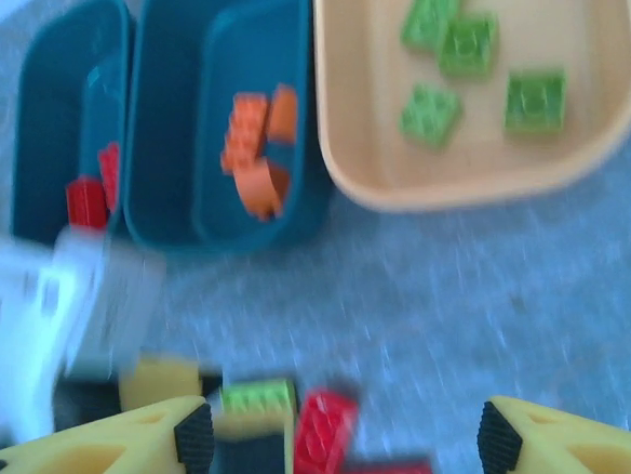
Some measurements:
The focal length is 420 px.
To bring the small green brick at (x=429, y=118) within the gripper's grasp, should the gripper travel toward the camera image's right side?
yes

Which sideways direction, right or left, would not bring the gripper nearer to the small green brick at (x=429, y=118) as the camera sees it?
left

